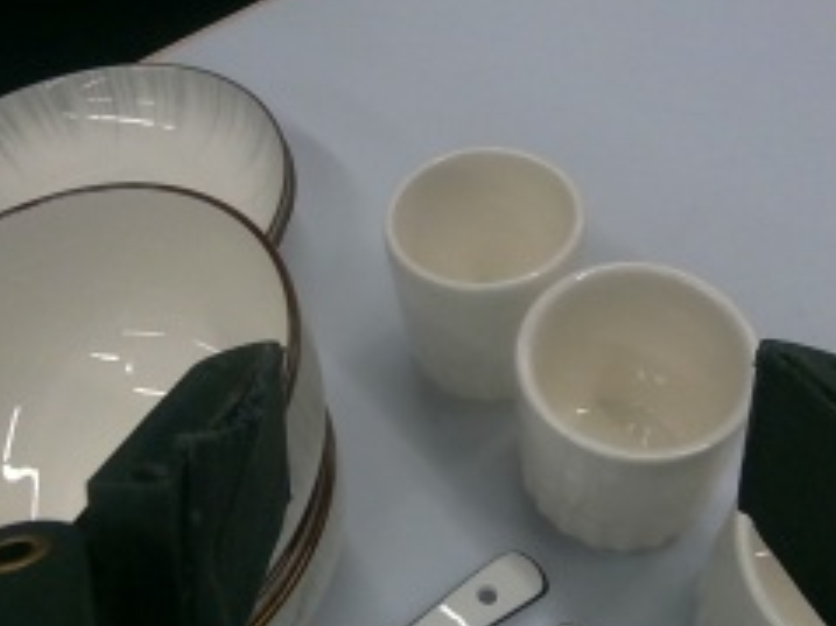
What are the camera-frame x, y, z coordinates of the small cup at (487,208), in centimetres? The axes are x right, y down, z forward. (1.4, -4.5, 26.5)
